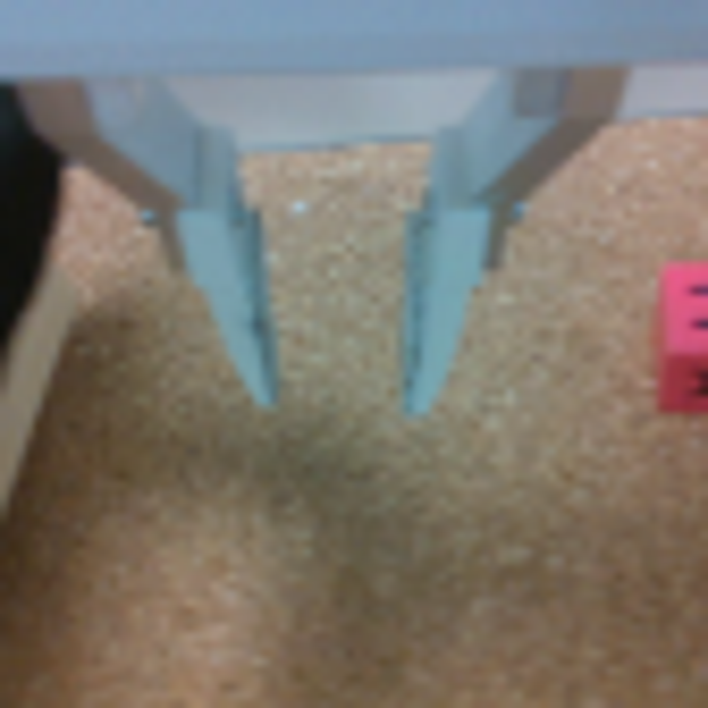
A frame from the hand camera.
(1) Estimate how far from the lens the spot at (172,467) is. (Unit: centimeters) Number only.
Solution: 30.0
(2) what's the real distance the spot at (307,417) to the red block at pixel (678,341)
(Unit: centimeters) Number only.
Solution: 12.2
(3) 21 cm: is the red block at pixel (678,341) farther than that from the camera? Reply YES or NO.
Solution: YES
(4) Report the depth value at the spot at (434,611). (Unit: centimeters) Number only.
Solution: 25.8
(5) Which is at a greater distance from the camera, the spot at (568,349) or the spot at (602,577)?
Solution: spot at (568,349)
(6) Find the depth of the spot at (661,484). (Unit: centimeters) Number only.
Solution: 27.1
